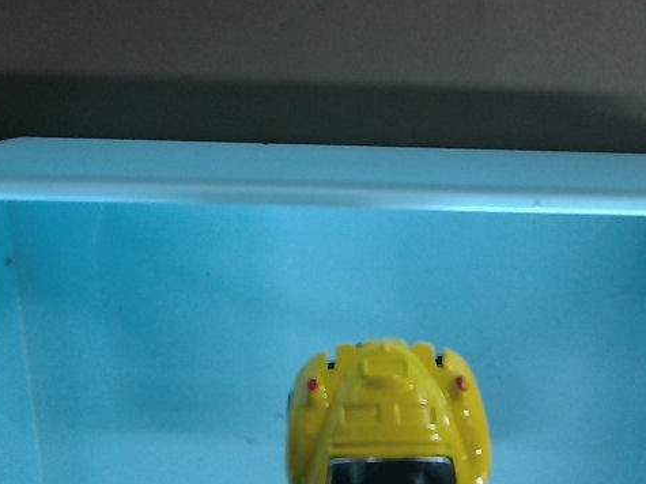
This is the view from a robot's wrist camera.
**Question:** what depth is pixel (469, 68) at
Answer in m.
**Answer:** 0.226

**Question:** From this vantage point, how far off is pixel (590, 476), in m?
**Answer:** 0.282

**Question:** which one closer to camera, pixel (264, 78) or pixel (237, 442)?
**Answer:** pixel (264, 78)

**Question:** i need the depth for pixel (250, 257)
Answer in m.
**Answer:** 0.248

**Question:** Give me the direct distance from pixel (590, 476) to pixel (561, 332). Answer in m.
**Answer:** 0.074

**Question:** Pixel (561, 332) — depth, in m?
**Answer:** 0.259

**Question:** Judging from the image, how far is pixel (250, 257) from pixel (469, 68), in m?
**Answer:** 0.109

